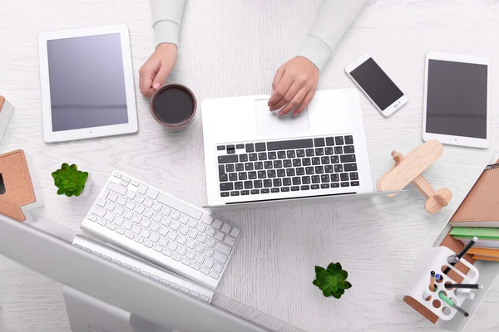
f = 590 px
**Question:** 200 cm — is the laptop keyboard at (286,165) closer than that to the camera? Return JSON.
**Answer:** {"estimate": true}

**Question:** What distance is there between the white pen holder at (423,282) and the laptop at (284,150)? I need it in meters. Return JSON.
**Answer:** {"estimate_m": 0.364}

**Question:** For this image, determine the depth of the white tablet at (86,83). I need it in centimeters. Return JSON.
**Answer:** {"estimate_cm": 121.4}

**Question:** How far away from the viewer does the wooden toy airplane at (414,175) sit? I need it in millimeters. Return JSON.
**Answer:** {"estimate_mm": 1186}

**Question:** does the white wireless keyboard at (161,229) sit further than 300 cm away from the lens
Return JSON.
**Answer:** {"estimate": false}

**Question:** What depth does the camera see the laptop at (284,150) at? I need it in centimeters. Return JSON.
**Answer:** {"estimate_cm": 117.7}

